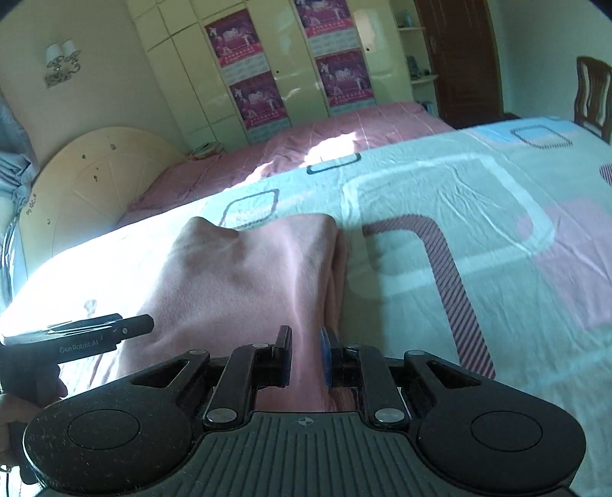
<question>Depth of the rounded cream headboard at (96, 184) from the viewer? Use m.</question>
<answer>1.31</answer>
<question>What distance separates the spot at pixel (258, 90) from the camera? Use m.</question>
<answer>2.06</answer>
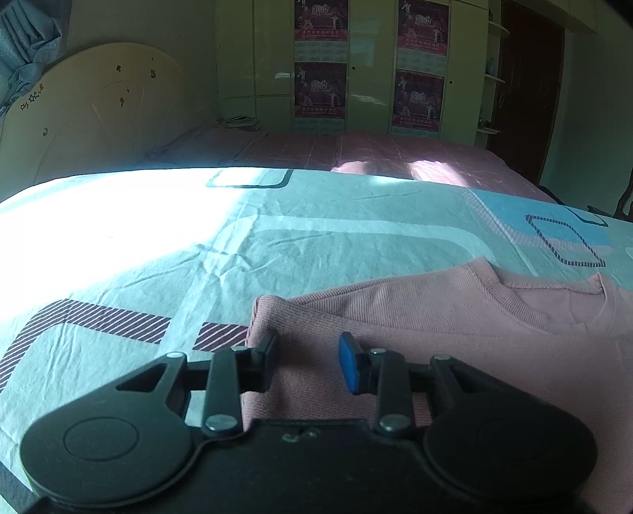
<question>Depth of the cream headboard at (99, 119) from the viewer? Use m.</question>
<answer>0.83</answer>
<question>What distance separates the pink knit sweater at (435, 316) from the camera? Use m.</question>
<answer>0.18</answer>
